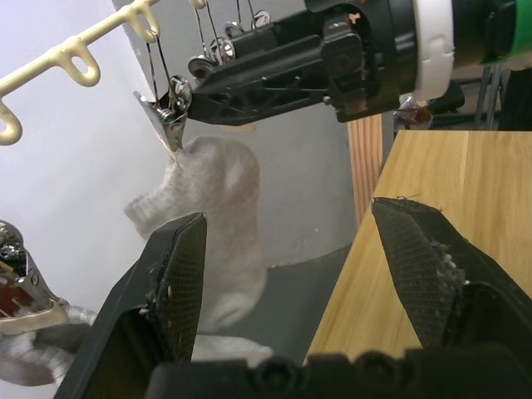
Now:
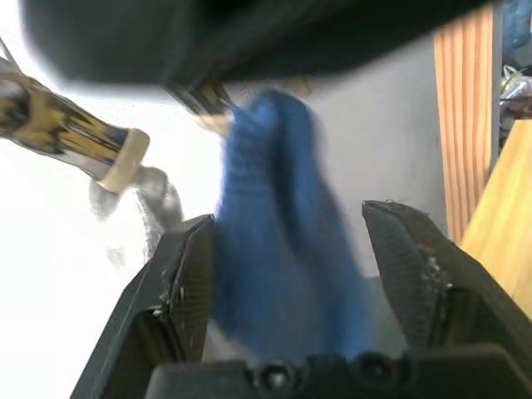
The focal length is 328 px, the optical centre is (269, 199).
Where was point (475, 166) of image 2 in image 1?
[372, 164]
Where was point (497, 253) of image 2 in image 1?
hidden
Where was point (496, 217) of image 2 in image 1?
hidden
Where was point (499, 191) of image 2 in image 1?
[387, 182]
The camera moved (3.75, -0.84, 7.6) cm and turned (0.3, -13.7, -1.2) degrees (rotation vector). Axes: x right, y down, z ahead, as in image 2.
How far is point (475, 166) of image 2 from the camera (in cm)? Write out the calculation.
Match in image 1: (372, 164)
Lens distortion: small
Corrected for the turn = (372, 164) rotated by (-0.3, 13.7, 1.2) degrees = (468, 165)
Shift in x = 468 - 475 = -7 px, too small to triangulate
Estimated depth ≈ 35.8 cm
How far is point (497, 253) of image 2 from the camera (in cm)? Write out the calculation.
Match in image 1: hidden, so can't triangulate
Estimated depth ≈ 26.0 cm
